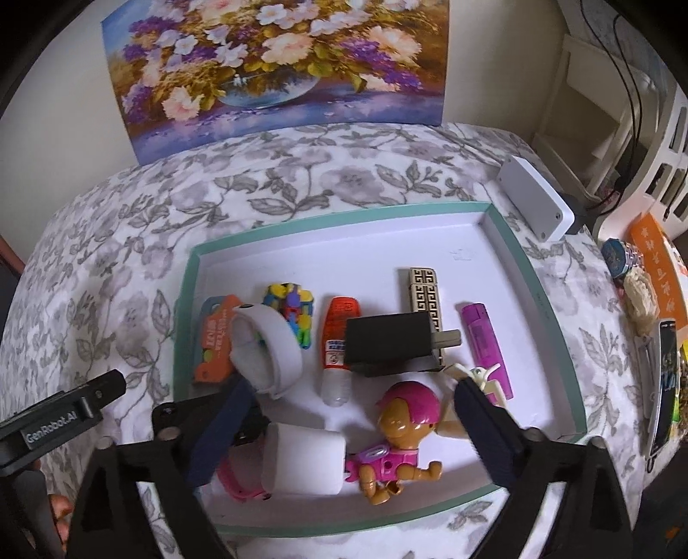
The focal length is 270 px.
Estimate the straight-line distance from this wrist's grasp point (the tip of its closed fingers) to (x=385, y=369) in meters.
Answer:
0.032

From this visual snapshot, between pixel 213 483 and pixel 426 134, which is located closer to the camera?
pixel 213 483

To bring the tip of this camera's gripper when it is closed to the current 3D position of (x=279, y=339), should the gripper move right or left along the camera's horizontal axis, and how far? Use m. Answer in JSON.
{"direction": "left", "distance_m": 0.041}

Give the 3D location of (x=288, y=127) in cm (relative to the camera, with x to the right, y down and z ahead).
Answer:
(-9.8, -28.5, 35.5)

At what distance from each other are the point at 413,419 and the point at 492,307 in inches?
4.94

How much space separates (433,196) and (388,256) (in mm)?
105

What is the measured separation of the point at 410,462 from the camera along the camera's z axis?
0.426 feet

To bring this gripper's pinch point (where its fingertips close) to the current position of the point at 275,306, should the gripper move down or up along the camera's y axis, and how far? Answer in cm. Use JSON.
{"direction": "up", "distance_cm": 3.4}

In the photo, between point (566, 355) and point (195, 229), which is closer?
point (566, 355)

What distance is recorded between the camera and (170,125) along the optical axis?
0.312m

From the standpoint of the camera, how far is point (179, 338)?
0.169 metres

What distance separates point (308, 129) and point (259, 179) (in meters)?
0.143

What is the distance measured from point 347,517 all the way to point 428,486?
0.192ft

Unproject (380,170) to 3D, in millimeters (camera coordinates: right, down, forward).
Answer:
(38, -157, 284)

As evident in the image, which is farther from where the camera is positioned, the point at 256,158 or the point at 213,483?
the point at 256,158

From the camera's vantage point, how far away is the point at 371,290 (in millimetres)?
210

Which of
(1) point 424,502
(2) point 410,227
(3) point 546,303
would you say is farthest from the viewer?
(2) point 410,227

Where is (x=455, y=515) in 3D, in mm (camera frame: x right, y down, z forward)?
(75, 150, 130)

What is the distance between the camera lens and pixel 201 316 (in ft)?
0.604

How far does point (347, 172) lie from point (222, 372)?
251mm

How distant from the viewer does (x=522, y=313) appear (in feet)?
0.645

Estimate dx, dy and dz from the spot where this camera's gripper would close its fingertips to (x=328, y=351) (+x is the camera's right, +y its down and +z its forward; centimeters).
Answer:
(-1.4, -0.5, 4.0)

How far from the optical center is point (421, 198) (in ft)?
0.864

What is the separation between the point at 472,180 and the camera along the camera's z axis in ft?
0.898

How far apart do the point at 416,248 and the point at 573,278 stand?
0.192 meters

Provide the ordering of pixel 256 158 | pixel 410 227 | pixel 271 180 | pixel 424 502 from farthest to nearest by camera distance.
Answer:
1. pixel 256 158
2. pixel 271 180
3. pixel 410 227
4. pixel 424 502

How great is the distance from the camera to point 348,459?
0.144 meters
